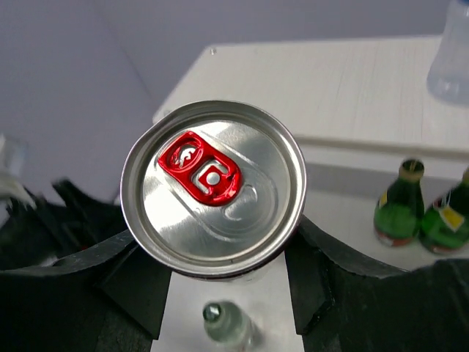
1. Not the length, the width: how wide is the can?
Approximately 5.6 cm
